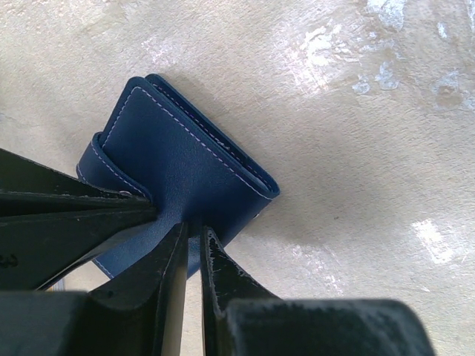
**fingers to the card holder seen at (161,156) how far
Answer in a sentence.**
The straight-line distance between the gripper tips and the card holder seen at (161,156) is 1.5 in.

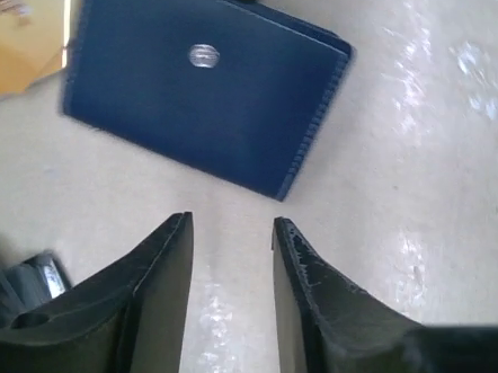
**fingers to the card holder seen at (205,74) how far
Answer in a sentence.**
The straight-line distance between the gripper tips and the card holder seen at (205,74) is 2.6 in.

